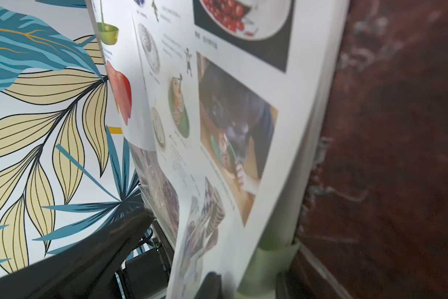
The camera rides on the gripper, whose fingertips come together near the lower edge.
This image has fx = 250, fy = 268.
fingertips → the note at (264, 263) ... 16 millimeters.
